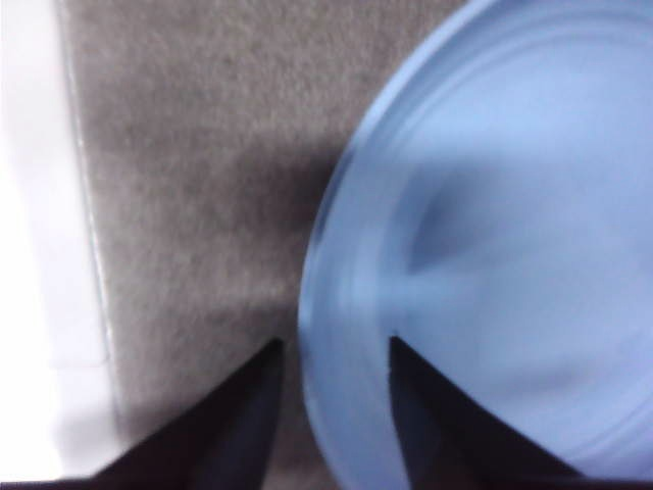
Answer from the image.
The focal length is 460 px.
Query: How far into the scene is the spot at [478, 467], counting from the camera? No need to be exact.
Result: It's roughly 7 centimeters from the lens.
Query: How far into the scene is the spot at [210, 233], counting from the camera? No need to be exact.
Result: It's roughly 13 centimeters from the lens.
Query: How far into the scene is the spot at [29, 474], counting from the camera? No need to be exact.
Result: It's roughly 13 centimeters from the lens.
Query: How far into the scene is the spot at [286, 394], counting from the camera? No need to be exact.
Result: It's roughly 15 centimeters from the lens.
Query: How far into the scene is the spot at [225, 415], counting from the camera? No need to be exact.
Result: It's roughly 8 centimeters from the lens.
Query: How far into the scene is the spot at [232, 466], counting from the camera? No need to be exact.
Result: It's roughly 8 centimeters from the lens.
